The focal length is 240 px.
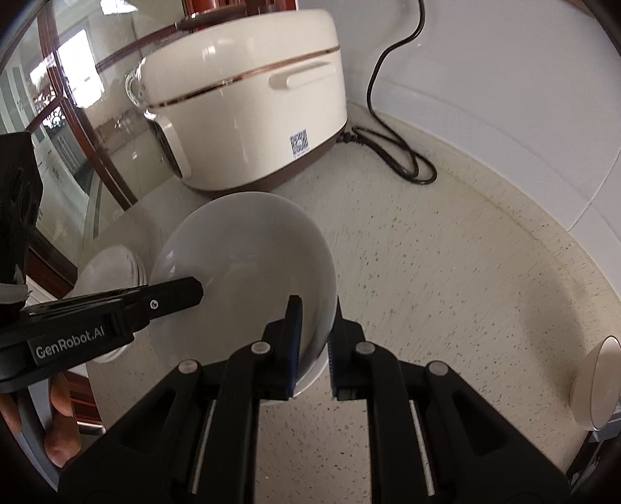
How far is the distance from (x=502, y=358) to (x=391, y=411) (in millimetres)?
209

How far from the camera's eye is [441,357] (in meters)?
0.173

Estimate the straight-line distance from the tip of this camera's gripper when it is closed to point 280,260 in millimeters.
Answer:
34

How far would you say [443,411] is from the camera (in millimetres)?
46

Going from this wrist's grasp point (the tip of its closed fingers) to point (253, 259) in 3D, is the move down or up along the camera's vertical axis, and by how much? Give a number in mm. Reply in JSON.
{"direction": "up", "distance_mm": 28}

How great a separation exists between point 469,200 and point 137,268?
1.395 ft

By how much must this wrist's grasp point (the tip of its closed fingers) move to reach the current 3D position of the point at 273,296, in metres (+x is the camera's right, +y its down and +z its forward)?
(-0.024, -0.007, 0.008)

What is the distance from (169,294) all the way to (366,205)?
0.752 ft

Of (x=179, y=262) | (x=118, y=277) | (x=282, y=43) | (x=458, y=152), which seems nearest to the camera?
(x=179, y=262)

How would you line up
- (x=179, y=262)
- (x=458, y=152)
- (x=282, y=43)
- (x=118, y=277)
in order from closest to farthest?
(x=179, y=262) → (x=282, y=43) → (x=118, y=277) → (x=458, y=152)

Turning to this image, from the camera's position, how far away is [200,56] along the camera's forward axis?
142 millimetres

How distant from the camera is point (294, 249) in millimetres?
127

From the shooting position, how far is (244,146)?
0.228 metres

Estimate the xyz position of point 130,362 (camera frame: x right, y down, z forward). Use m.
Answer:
(-0.205, 0.132, 0.187)

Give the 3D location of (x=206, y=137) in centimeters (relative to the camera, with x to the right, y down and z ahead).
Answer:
(-10.6, -10.9, 20.6)

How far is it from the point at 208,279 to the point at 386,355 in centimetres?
11.8

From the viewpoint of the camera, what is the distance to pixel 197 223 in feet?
0.429

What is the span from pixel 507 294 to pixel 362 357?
23.1 centimetres

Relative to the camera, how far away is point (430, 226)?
0.252m

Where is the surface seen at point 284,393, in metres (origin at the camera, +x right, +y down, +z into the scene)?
(-0.009, 0.046, 0.063)

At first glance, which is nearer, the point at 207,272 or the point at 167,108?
the point at 207,272

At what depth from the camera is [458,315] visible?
0.192 meters

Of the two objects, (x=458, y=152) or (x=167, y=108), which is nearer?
(x=167, y=108)

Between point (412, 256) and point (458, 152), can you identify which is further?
point (458, 152)

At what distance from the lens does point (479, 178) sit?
0.255 meters

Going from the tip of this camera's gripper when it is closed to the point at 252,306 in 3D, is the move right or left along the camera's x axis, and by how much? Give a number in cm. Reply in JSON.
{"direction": "left", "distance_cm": 3.8}

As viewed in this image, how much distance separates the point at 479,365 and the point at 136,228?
477 millimetres
